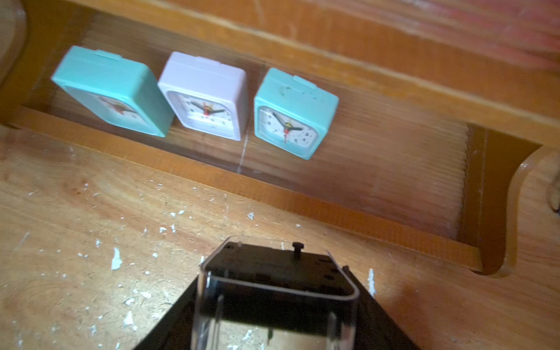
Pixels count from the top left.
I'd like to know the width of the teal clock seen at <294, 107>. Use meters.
Somewhere near 0.059 m.
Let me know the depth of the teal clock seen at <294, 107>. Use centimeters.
14.6 cm from the camera.
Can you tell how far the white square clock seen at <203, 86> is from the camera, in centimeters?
14.5 cm.
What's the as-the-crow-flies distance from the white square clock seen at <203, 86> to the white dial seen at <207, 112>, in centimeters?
Just about 2.3 cm.
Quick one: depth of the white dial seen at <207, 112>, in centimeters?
It's roughly 16.4 cm from the lens.
